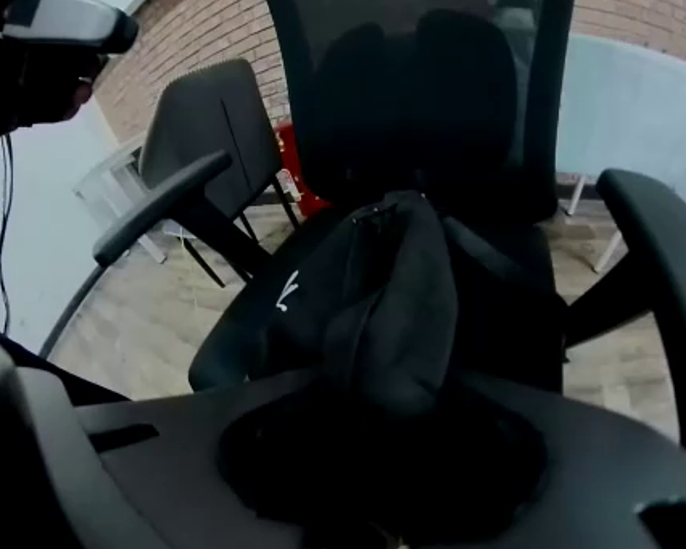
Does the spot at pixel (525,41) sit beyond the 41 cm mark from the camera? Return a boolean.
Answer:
False
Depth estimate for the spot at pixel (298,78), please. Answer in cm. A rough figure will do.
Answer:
34 cm.
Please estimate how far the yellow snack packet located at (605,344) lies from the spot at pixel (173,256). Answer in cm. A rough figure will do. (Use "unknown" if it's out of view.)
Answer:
unknown
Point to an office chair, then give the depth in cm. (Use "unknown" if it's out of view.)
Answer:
(427,45), 23 cm
